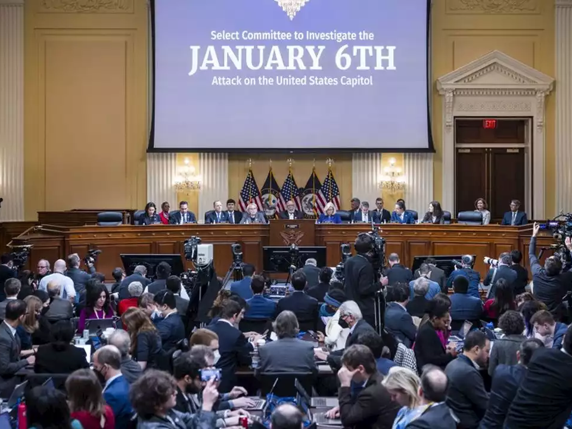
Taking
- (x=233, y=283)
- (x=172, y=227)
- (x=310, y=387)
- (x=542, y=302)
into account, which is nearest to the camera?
(x=310, y=387)

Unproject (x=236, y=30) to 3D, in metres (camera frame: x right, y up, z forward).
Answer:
(-1.00, 3.74, 17.88)

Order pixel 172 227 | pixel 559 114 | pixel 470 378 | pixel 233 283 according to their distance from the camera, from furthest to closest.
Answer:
pixel 559 114 → pixel 172 227 → pixel 233 283 → pixel 470 378

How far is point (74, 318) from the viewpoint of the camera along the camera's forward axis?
8.76 meters

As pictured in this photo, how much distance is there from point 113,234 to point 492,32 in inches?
352

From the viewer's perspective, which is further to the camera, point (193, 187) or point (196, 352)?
point (193, 187)

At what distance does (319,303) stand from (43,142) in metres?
10.9

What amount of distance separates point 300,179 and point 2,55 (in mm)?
6606

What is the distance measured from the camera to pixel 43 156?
18.2 metres

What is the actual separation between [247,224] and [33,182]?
5.42 m

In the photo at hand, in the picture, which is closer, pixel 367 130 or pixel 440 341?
pixel 440 341

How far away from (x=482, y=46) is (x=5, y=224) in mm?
10256

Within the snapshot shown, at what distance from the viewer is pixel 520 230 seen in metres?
14.5

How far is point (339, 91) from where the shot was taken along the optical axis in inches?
703

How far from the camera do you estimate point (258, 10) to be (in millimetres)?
17882

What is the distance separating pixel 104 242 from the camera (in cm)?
1483

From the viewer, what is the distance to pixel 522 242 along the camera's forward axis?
14518 millimetres

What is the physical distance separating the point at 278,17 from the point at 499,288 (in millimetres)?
10912

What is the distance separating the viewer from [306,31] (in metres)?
17.9

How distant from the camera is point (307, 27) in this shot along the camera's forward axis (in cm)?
1787

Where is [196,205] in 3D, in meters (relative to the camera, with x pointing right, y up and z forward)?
(-1.84, 0.18, 18.19)

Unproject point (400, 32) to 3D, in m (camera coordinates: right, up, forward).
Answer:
(2.33, 3.72, 17.86)
